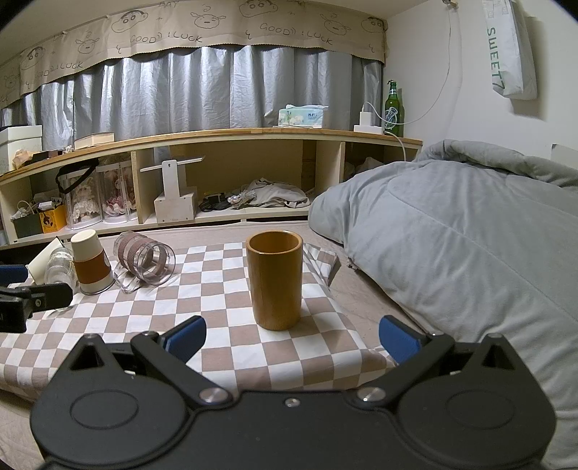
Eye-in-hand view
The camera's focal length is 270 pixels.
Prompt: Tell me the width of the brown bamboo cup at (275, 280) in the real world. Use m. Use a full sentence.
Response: The estimated width of the brown bamboo cup at (275, 280) is 0.069 metres.

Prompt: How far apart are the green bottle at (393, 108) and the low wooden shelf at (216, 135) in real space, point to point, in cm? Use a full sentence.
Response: The real-world distance between the green bottle at (393, 108) and the low wooden shelf at (216, 135) is approximately 73.6 centimetres.

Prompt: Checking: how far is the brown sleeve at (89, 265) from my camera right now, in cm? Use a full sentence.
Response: In camera coordinates, the brown sleeve at (89, 265) has a depth of 38.0 centimetres.

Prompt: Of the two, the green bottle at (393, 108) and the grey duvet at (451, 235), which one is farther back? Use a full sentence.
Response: Checking the green bottle at (393, 108) against the grey duvet at (451, 235), the farther from the camera turns out to be the green bottle.

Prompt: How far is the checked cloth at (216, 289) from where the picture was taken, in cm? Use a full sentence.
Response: From the lens, the checked cloth at (216, 289) is about 43.6 centimetres away.

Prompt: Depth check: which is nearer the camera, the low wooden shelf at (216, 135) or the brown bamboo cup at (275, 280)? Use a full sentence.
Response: Between the brown bamboo cup at (275, 280) and the low wooden shelf at (216, 135), the nearer to the camera turns out to be the brown bamboo cup.

